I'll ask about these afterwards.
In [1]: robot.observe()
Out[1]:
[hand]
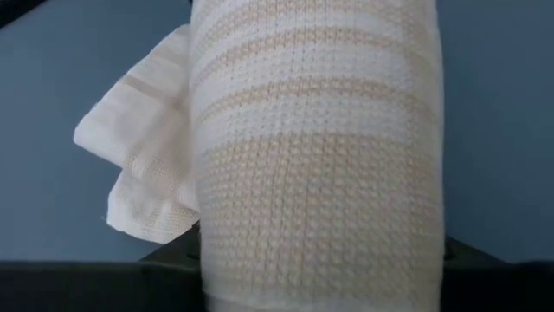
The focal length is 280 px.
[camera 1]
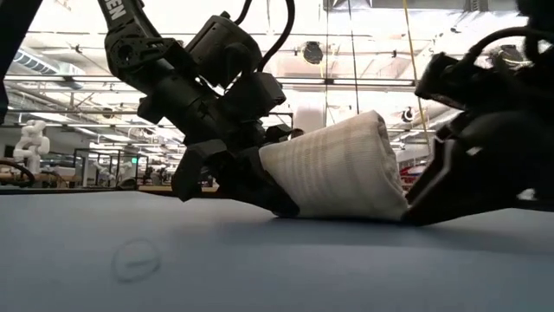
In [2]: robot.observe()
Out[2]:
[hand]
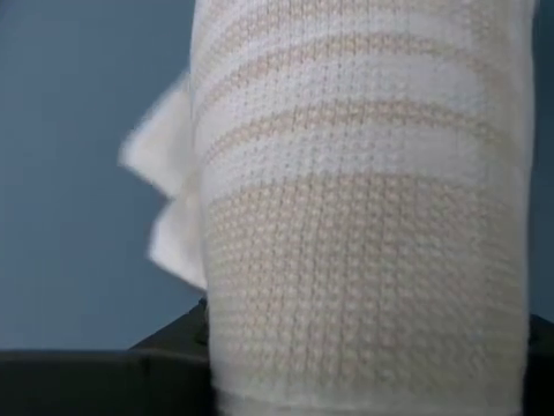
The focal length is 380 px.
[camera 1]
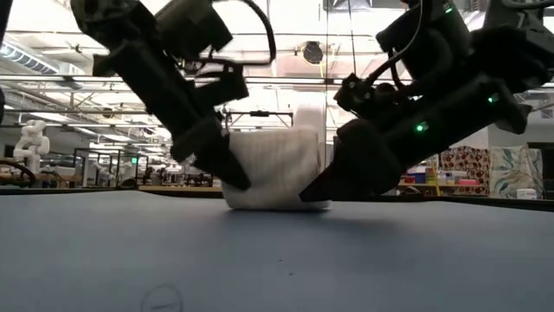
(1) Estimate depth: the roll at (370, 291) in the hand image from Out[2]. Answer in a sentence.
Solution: It's 0.052 metres away.
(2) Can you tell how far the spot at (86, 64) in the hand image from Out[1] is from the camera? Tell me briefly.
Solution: Around 0.251 metres.
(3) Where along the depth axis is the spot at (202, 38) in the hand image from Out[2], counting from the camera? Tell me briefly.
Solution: Approximately 0.078 metres.
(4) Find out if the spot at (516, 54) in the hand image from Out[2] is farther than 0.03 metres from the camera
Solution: Yep
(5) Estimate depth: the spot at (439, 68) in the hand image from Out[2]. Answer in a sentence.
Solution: It's 0.060 metres away.
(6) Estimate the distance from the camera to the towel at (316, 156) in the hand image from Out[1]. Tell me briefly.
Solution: 0.057 metres or so.
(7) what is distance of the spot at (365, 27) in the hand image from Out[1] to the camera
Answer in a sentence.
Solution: I'd estimate 0.063 metres.
